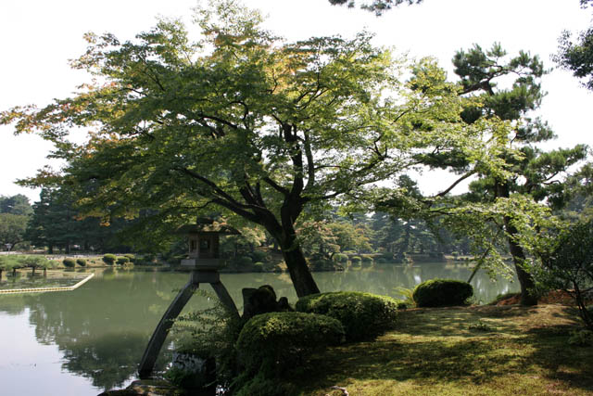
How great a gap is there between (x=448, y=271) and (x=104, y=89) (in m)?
30.0

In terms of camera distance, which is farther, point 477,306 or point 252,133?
point 477,306

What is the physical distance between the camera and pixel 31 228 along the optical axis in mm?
33812

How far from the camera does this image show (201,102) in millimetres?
6039

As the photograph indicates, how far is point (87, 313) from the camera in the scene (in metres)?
11.8

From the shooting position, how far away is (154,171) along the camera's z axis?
585 centimetres

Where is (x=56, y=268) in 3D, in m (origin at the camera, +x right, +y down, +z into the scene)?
(-16.56, 4.87, 26.77)

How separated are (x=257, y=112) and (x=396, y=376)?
178 inches

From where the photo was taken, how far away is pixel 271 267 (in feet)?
87.9

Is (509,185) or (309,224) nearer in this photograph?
(309,224)

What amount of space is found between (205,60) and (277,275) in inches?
775

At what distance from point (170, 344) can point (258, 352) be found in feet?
18.8

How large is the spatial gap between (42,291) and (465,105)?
657 inches

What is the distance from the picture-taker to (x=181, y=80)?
5762 millimetres

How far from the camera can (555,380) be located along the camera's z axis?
3.31m

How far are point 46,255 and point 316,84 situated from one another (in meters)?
31.9

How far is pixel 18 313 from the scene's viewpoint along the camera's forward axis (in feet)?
38.0

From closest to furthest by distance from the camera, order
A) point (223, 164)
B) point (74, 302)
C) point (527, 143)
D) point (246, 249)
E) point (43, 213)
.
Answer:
point (223, 164)
point (527, 143)
point (74, 302)
point (246, 249)
point (43, 213)

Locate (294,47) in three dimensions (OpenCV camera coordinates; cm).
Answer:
(-4, -249, 641)

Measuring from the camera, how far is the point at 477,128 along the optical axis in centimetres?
727

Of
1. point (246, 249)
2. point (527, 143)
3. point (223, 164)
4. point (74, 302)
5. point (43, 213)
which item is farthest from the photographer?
point (43, 213)

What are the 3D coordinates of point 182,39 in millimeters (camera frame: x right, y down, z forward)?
(-2042, -2828, 6910)

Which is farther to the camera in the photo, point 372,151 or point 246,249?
point 246,249
